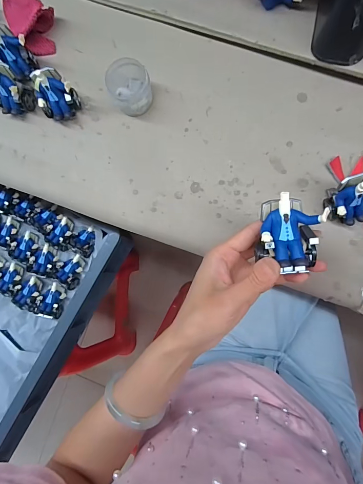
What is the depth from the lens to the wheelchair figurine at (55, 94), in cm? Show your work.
Opposite edges: (34, 70), (73, 118)
Physical size parallel to the image plane ≈ 8.0 cm
Size in pixels = √((73 - 34)² + (118 - 70)²) = 62 px
Focal length ≈ 290 px
Depth = focal length · physical size / size in pixels = 290 · 8.0 / 62 = 37.4 cm
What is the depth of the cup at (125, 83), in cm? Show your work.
Opposite edges: (129, 57), (129, 116)
Physical size parallel to the image plane ≈ 7.4 cm
Size in pixels = 116 - 57 = 59 px
Depth = focal length · physical size / size in pixels = 290 · 7.4 / 59 = 36.4 cm
